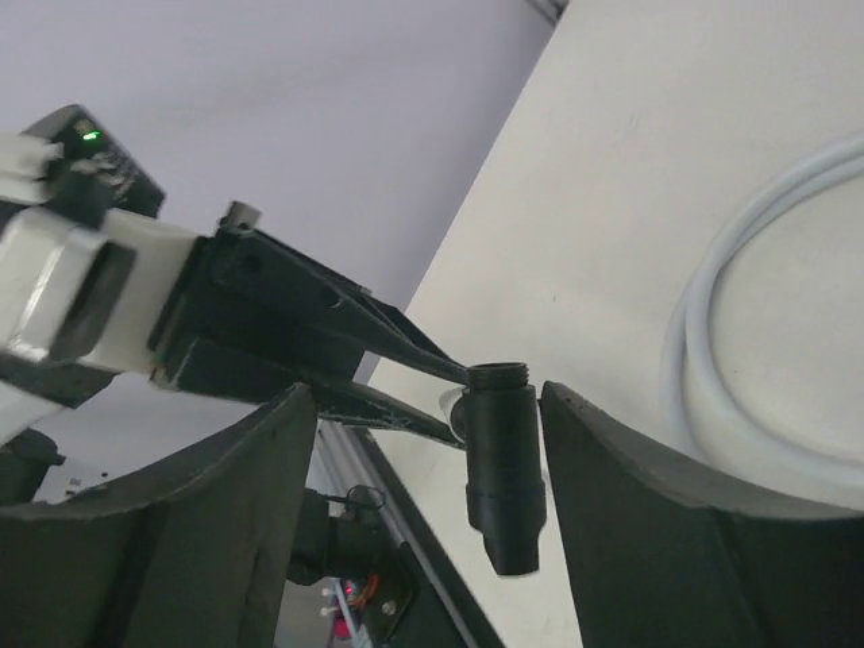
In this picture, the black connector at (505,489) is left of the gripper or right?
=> Right.
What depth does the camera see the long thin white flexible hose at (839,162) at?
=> 336 millimeters.
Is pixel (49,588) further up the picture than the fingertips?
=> No.
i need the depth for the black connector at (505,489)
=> 160 millimeters.
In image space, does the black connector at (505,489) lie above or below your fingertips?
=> Below.
